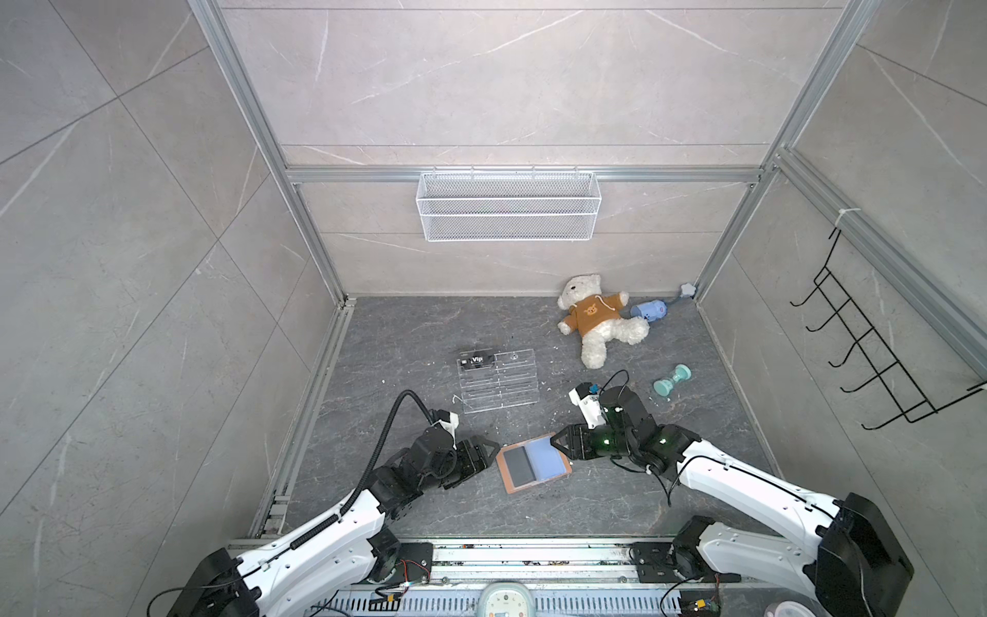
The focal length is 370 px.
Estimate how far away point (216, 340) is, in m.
0.746
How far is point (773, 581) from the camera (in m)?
0.528
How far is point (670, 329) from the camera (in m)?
1.144
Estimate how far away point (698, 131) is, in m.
0.877
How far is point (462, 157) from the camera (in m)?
0.919
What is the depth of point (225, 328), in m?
0.759
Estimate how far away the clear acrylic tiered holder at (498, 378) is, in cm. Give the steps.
Actual span ~ 15.1 cm
Endpoints: (495, 350), (500, 407)
Span in pixels = sqrt((500 - 495)**2 + (407 - 350)**2) = 57 px
Depth = focal length * actual span / span in pixels = 370 * 15.1 / 57 = 98.0 cm
